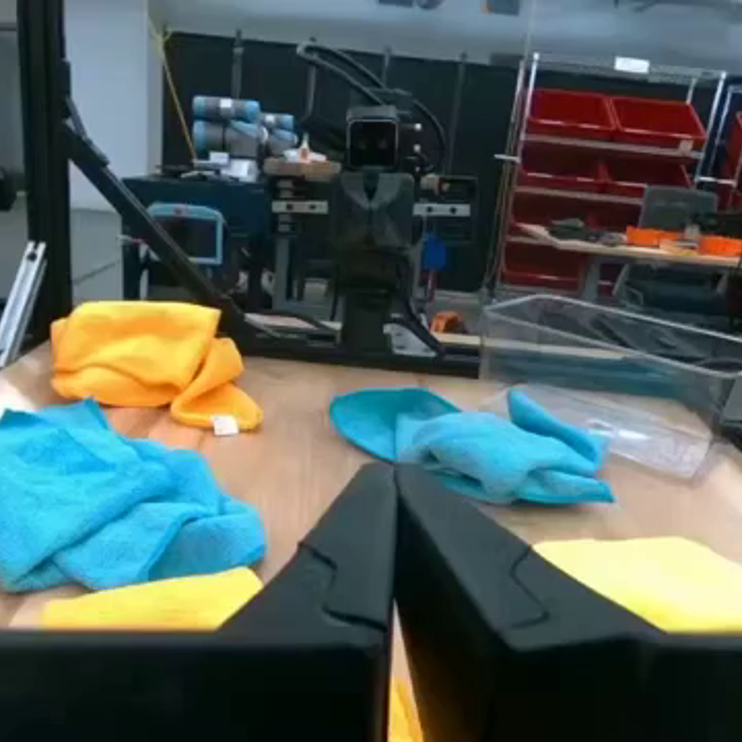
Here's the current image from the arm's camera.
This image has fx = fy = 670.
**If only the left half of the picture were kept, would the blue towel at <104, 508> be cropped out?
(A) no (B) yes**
(A) no

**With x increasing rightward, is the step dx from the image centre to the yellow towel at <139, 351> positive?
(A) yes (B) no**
(B) no

